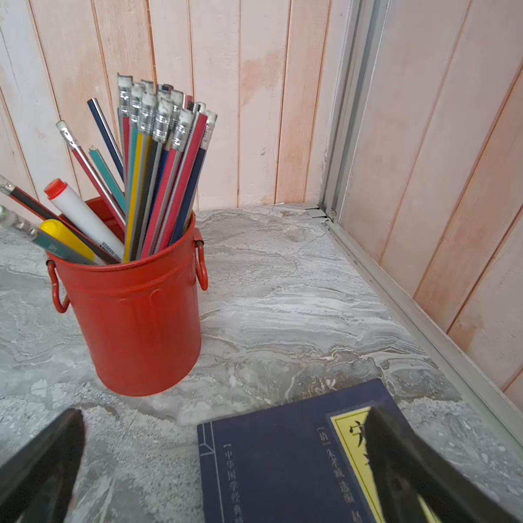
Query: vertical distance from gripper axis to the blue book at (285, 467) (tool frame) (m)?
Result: down by 0.09
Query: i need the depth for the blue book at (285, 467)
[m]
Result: 0.17
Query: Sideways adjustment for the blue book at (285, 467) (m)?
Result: right by 0.03
